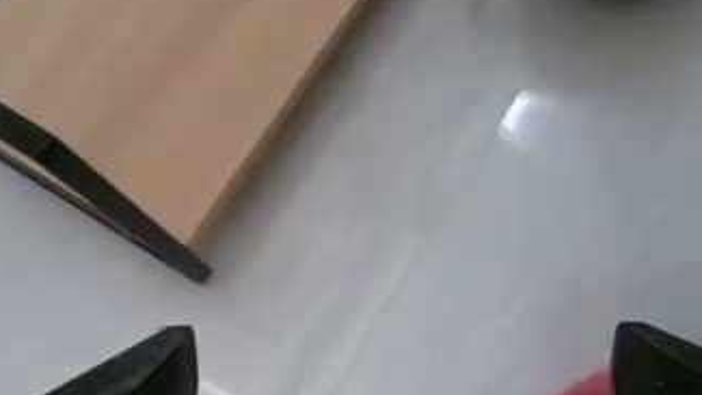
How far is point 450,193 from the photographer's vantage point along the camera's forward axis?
0.400m

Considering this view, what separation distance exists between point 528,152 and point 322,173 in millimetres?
119

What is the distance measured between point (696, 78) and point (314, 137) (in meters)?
0.226

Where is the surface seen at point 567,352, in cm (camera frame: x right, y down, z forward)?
(11.3, 8.2, 36.2)

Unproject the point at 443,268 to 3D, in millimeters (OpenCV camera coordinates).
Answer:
(51, 40, 384)

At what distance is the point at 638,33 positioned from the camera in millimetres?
426

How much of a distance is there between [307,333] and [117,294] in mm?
113

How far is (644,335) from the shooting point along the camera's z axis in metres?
0.100

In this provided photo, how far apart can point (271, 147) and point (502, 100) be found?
0.140 meters

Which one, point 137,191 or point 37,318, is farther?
point 37,318

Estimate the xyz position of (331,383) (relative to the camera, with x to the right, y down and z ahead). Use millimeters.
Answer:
(-11, 99, 367)

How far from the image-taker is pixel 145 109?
1.252 feet

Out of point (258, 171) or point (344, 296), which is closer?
point (344, 296)

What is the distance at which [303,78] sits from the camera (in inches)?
15.02

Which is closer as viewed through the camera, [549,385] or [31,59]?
[549,385]

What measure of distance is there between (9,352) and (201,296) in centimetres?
11.5

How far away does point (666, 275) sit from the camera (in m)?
0.372

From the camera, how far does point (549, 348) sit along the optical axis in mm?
364

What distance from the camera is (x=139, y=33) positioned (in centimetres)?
39.9

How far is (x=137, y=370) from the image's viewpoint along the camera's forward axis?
86 millimetres

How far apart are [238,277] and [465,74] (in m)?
0.181
